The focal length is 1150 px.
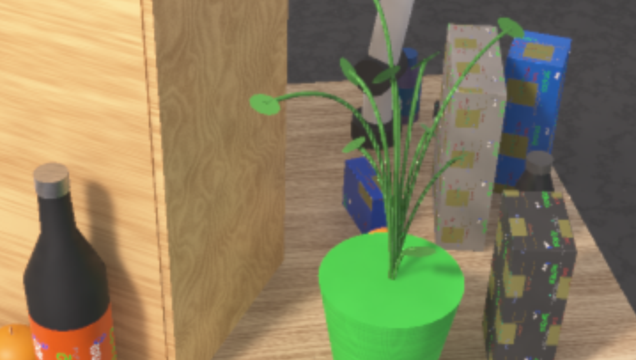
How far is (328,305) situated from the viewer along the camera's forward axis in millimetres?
1123

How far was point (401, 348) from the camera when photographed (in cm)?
111.2

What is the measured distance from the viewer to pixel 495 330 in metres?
1.195

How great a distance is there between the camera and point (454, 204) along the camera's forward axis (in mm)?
1350

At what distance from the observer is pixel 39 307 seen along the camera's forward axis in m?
1.034

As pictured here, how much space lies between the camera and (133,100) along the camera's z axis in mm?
969
